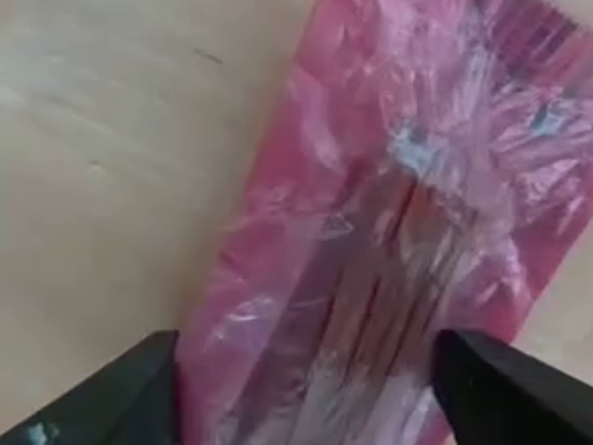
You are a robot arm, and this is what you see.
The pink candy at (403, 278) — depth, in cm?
9.8 cm
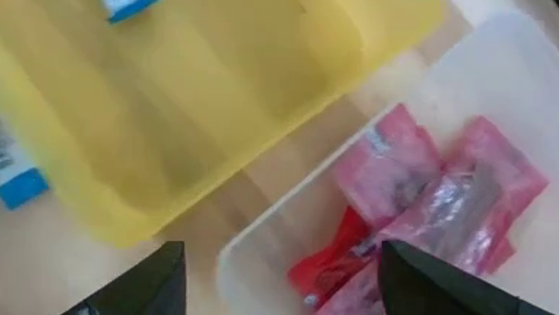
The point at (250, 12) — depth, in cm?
26.8 cm
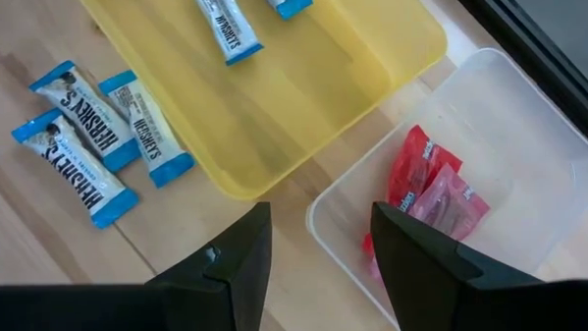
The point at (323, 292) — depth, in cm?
24.2 cm
